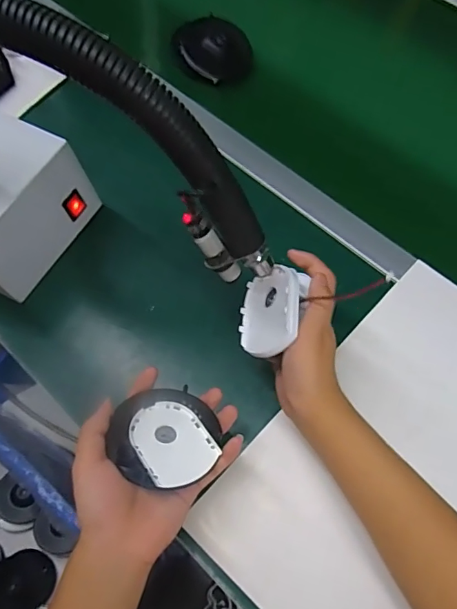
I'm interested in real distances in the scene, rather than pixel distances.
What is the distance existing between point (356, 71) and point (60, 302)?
81.5 cm

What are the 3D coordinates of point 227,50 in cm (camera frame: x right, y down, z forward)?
(0.0, -33.7, 66.1)

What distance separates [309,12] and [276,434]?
88.0cm

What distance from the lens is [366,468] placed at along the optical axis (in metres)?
0.340

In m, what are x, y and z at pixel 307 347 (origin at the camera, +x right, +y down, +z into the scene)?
(0.063, 0.035, 0.367)

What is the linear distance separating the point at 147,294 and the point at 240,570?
30.1cm

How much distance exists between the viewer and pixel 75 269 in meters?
0.565

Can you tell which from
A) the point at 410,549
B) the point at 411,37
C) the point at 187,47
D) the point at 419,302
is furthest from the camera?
the point at 411,37

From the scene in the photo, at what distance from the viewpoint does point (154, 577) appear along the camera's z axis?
0.520m

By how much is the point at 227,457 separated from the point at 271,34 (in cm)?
94.3

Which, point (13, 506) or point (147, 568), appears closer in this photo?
point (147, 568)

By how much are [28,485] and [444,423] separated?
1.723ft

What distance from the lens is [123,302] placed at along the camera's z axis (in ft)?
1.767

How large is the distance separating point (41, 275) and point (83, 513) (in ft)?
1.003

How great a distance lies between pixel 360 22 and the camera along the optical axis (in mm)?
965

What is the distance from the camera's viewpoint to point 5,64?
2.312ft

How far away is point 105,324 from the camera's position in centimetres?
53.1

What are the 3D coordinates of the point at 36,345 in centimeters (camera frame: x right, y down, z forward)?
(-20.7, 4.6, 52.4)

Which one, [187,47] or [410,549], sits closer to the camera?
[410,549]

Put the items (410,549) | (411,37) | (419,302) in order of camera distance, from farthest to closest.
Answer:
(411,37) → (419,302) → (410,549)

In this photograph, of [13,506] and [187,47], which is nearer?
[187,47]

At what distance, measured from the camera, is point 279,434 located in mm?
450

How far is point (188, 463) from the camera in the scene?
37.6 centimetres
